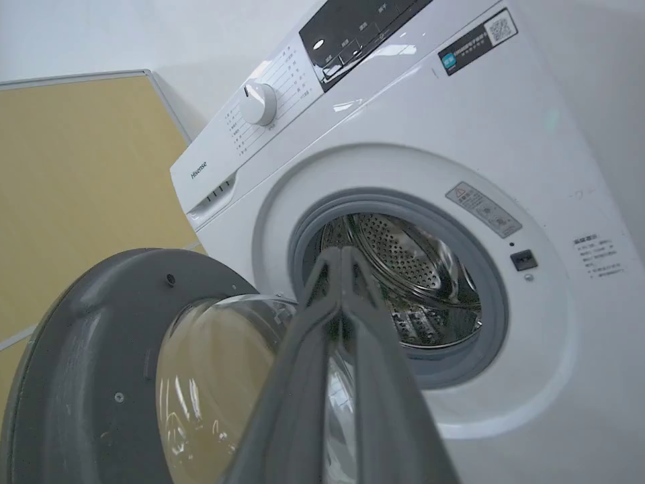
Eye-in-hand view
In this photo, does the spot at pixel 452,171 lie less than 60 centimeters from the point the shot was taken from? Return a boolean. True
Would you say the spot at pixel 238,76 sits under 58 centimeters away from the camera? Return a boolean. False
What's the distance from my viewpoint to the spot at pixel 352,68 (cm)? Around 36.4 centimeters
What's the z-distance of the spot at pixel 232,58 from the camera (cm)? Around 111.1 centimeters
